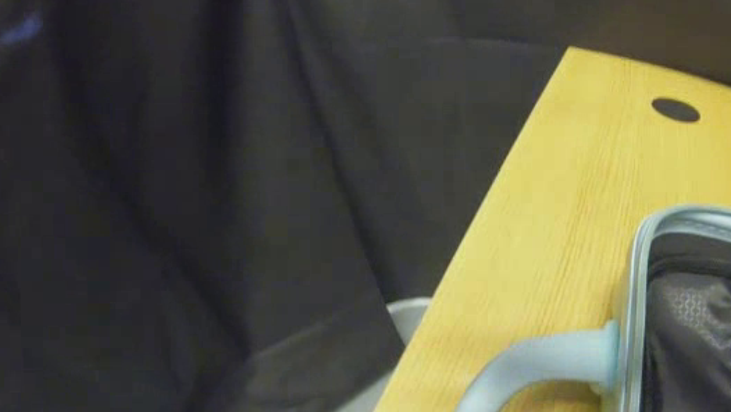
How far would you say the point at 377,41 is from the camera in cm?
59.0

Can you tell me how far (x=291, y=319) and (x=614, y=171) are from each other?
2.209ft

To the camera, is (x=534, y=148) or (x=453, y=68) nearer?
(x=534, y=148)

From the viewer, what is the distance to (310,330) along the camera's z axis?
86.6cm

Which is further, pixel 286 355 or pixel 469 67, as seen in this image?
pixel 286 355

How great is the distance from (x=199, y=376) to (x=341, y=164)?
1.590 ft

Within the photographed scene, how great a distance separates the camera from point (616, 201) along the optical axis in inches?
11.31

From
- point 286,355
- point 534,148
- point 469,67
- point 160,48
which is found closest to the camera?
point 534,148

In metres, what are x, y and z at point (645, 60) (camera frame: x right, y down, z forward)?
(0.338, -0.231, 0.462)

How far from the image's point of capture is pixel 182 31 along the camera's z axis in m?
0.465

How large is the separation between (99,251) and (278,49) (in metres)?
0.368

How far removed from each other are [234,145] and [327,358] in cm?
54.0

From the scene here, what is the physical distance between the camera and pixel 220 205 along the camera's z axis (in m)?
0.632

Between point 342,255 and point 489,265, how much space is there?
21.89 inches

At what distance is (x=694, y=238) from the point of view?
0.172m

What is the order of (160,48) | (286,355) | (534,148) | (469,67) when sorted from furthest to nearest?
1. (286,355)
2. (469,67)
3. (160,48)
4. (534,148)

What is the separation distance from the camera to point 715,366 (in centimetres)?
15.4

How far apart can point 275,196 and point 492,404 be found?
59.1 centimetres

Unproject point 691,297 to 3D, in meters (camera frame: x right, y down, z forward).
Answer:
(0.168, 0.049, 0.181)

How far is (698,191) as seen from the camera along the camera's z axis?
0.281m

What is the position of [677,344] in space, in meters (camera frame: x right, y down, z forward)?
(0.151, 0.073, 0.168)

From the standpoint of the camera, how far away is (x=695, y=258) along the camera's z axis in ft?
0.589
